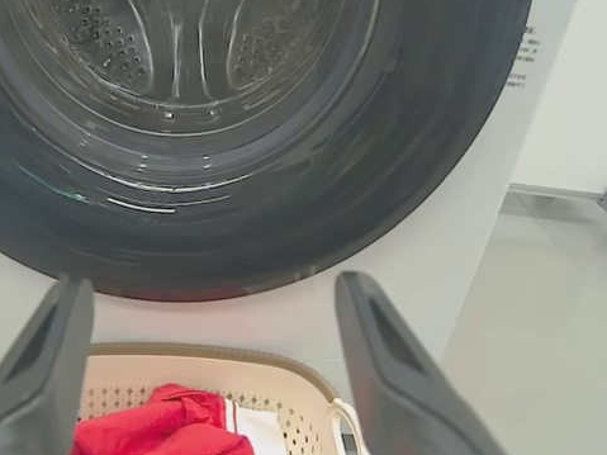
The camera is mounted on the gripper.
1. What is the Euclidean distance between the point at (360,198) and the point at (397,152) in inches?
About 1.8 inches
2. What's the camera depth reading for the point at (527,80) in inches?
About 20.1 inches
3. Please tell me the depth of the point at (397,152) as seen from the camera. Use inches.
About 19.2 inches
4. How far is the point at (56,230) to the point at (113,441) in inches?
About 7.0 inches
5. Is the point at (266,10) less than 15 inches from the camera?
Nope
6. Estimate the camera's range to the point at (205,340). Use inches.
About 22.9 inches
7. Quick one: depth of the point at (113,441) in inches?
About 18.9 inches
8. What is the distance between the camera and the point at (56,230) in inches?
About 19.0 inches
